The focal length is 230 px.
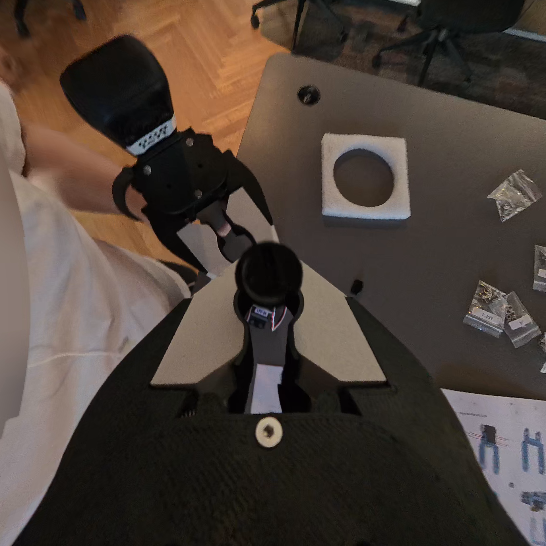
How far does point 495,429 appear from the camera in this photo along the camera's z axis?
0.887 ft

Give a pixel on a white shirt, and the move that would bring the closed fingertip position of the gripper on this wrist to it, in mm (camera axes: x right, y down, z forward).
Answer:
[74, 280], offset (-176, 20, 52)

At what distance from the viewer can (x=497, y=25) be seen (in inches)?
46.06

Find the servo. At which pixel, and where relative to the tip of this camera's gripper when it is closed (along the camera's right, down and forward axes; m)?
(261, 317), offset (-0.011, 0.064, 0.106)

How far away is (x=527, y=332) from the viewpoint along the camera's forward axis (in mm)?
296

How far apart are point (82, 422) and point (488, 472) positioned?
1.330ft

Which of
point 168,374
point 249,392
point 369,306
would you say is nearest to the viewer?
point 168,374

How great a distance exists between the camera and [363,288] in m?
0.301

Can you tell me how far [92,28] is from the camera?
1614 mm

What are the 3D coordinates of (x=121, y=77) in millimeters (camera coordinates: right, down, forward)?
(-67, -87, 102)

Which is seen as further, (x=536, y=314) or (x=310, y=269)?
(x=536, y=314)

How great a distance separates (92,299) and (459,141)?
51.3 cm

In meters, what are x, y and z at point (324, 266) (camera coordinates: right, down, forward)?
(0.068, -0.008, 0.304)

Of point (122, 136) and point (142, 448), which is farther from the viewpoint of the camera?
point (122, 136)

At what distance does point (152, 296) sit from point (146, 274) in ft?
0.119

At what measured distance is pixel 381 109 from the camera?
13.60 inches

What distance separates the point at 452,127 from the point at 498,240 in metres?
0.180

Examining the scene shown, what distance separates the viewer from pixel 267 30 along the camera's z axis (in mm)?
1659

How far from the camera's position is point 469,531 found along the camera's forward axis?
0.038m
